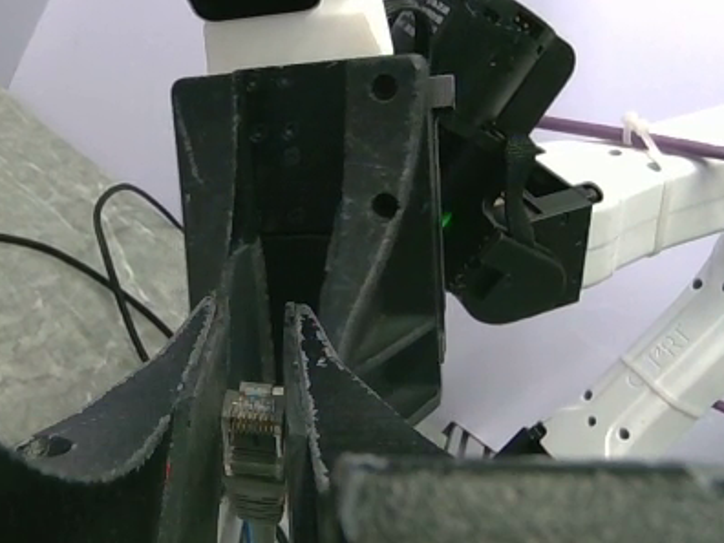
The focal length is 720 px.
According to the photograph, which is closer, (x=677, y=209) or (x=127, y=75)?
(x=677, y=209)

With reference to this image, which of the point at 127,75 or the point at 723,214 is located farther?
the point at 127,75

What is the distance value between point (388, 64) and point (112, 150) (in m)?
0.76

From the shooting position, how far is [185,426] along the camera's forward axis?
0.08 metres

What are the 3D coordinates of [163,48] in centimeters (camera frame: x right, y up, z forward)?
(-24.0, 27.0, 83.2)

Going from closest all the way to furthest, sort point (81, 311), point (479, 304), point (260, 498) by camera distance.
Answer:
point (260, 498) < point (479, 304) < point (81, 311)

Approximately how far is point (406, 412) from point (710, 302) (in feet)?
1.11

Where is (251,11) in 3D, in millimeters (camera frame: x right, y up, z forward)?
(-35, 82, 220)

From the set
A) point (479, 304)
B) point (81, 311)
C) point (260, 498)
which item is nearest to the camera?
point (260, 498)

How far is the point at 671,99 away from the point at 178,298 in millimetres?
522

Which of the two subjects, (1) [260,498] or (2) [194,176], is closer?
(1) [260,498]

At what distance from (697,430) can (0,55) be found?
2.985 ft

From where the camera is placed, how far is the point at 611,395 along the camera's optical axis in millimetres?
496

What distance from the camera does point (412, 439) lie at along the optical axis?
8.2 centimetres

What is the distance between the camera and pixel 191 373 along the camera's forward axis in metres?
0.10

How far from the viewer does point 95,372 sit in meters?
0.53

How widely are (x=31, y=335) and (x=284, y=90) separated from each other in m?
0.39

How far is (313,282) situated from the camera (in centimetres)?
21.7

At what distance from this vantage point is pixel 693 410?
0.48m

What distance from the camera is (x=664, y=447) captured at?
48.6 centimetres

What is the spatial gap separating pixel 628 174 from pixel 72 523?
34.3 centimetres

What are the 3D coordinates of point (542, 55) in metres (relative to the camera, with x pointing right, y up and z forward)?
(0.070, 0.085, 0.284)

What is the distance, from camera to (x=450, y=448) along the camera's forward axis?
2.593ft
